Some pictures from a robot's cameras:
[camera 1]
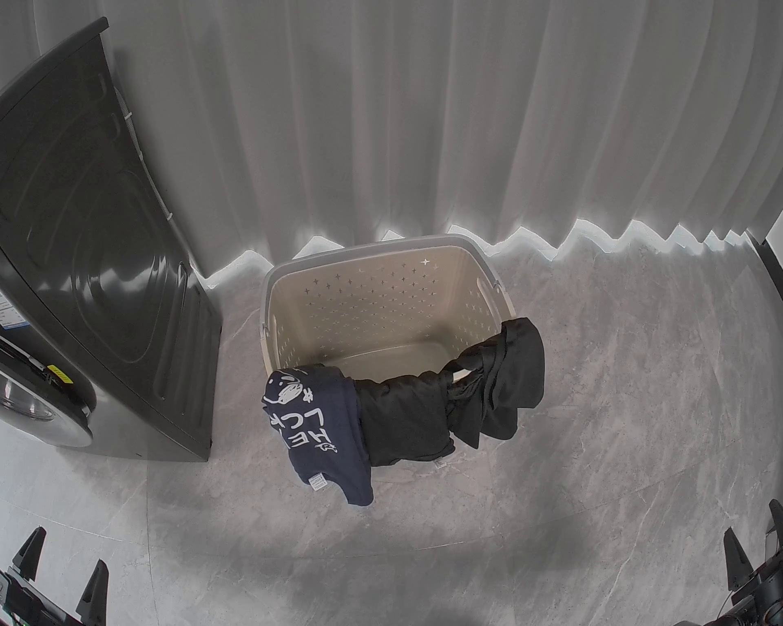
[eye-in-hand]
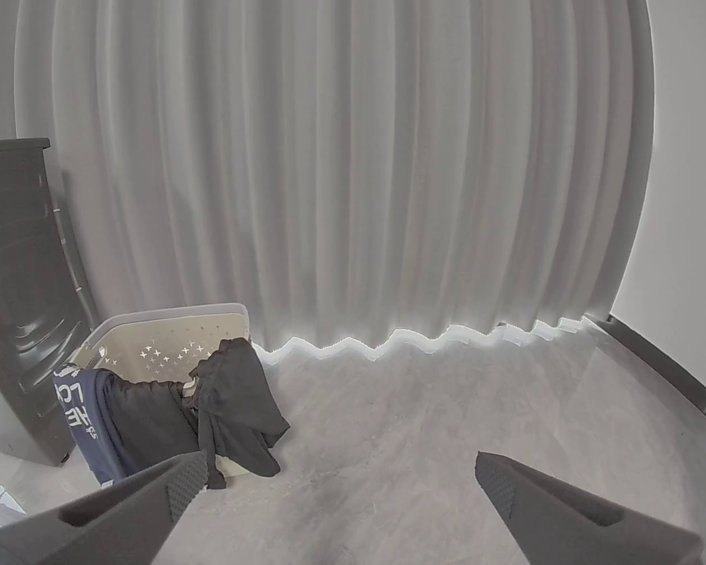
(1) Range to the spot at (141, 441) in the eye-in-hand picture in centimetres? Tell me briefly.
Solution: About 41.8 cm.
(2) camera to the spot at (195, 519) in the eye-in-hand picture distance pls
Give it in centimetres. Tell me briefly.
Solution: It's 47.1 cm away.
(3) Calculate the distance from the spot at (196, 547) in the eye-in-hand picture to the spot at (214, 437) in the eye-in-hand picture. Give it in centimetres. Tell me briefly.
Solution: That's roughly 28.1 cm.
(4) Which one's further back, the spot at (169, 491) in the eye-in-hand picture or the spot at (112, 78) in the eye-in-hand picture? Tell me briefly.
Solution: It's the spot at (112, 78) in the eye-in-hand picture.
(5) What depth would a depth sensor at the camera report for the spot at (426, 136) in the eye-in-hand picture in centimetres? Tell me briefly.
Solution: It's about 89.3 cm away.
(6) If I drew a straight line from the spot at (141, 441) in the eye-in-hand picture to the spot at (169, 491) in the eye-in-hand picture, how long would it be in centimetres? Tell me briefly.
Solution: Straight line: 53.0 cm.
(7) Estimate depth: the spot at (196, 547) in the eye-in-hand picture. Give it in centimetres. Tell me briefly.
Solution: Depth: 41.3 cm.
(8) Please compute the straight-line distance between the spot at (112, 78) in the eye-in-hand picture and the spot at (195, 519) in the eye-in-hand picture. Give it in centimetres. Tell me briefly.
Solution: Somewhere around 118.4 cm.
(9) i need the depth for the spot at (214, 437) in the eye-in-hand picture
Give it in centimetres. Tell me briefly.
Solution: I'd estimate 44.5 cm.
